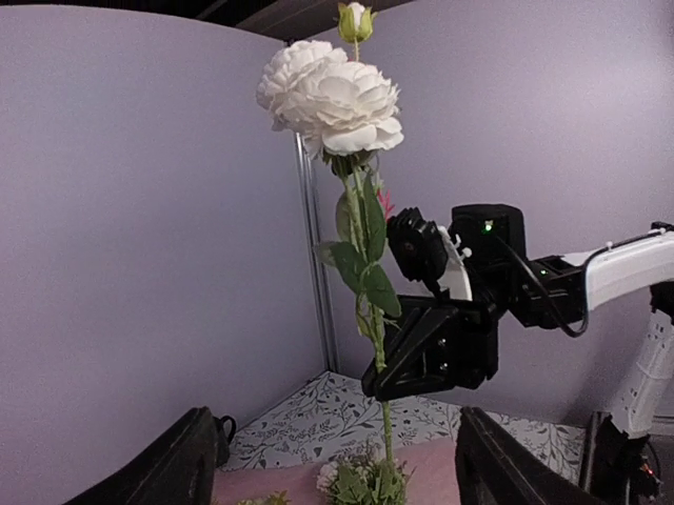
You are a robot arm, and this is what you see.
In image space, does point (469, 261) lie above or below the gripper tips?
above
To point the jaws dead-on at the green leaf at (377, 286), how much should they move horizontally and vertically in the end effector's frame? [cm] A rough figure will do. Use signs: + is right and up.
3, -3
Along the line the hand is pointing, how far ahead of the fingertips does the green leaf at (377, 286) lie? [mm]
131
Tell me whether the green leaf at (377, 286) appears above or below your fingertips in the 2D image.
above
